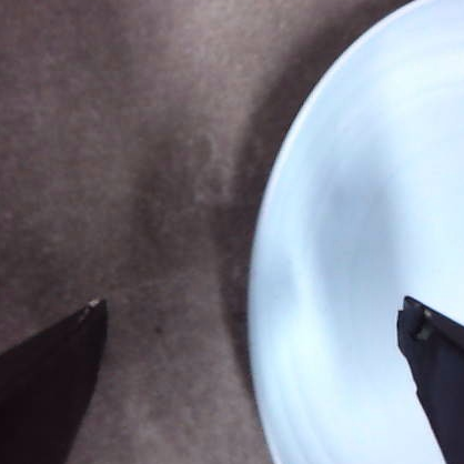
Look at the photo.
Check the wrist cam and decide if the hand goes up or down to aim at the plate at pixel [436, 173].
[A] up [B] down
Answer: A
If we only count the gripper's forward direction, how far is the plate from the fingertips?
[A] 41 mm [B] 28 mm [C] 60 mm
Answer: C
left/right distance from the fingertips to the plate
[A] right: 66 mm [B] left: 66 mm
Answer: A
